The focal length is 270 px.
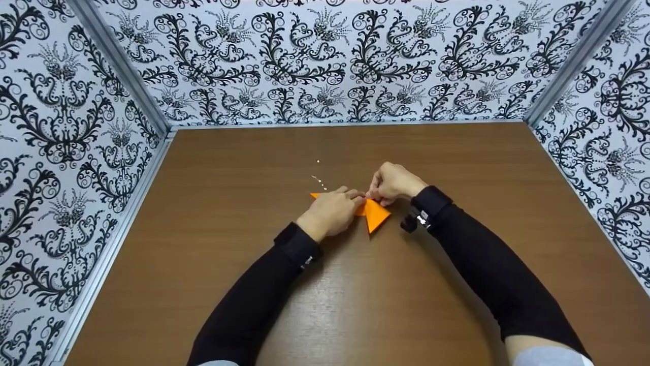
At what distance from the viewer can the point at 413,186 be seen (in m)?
0.536

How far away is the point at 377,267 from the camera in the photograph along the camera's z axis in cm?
56.0

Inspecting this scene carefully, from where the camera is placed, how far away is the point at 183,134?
2.783 ft

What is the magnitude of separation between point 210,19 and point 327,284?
2.155 feet

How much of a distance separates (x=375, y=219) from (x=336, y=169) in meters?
0.189

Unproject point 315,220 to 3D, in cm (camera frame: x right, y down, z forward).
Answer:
(-1.5, 7.6, 51.2)

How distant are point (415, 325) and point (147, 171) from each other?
833 millimetres

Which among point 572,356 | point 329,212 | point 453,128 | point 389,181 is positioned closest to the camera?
point 572,356

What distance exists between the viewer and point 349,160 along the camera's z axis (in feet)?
2.456

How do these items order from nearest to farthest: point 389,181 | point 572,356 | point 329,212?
point 572,356, point 329,212, point 389,181

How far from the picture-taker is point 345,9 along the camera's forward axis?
23.81 inches

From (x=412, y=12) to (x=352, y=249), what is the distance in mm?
557

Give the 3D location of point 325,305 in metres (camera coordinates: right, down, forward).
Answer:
(0.004, 0.240, 0.511)

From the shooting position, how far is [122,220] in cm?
70.4

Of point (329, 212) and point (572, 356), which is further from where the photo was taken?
point (329, 212)

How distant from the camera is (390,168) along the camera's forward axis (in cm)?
60.6

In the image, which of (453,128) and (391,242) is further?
(453,128)

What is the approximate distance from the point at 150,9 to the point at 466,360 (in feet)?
3.153

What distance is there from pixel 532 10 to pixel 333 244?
71.3 centimetres

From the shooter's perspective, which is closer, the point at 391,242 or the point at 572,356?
the point at 572,356

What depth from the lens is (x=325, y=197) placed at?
0.566 m

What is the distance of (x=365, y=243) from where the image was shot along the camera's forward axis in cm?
59.8

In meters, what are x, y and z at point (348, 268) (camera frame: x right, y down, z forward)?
(0.053, 0.185, 0.562)
